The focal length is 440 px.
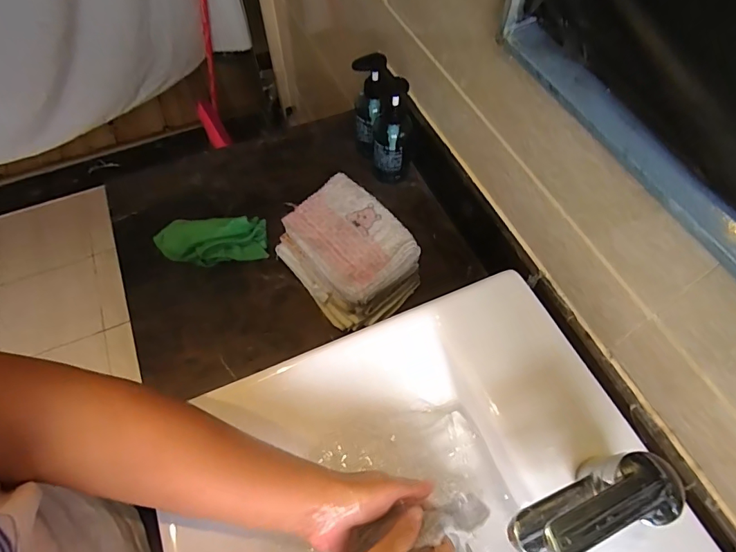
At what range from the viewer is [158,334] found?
0.615 meters

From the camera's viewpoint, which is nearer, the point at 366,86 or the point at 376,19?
the point at 366,86

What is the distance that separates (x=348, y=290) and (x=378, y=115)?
0.317m

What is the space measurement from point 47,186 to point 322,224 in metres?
1.514

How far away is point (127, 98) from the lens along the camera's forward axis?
1.329m

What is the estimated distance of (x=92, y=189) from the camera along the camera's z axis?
1550 mm

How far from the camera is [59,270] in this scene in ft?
4.790

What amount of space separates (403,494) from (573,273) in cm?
30.8

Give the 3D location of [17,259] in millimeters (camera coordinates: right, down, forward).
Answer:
(-1167, -54, 1480)

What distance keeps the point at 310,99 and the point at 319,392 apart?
1.318m

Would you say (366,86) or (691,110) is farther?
(366,86)

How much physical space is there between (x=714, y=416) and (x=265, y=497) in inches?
15.64

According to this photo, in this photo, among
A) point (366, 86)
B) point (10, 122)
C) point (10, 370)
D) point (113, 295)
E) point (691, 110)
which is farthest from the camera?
point (113, 295)

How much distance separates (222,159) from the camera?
770mm

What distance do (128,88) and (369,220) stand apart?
43.63 inches

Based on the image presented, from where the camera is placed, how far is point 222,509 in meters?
0.332

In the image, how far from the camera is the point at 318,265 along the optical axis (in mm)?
580

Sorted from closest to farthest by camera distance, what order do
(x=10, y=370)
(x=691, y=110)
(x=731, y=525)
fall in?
(x=10, y=370)
(x=691, y=110)
(x=731, y=525)

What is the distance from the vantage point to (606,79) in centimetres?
35.9

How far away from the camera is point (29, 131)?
49.16 inches

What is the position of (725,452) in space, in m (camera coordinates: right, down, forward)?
(0.322, 0.159, 0.400)

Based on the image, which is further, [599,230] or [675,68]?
[599,230]

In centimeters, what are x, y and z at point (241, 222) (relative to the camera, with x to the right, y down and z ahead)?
(-18.6, -7.9, 65.5)
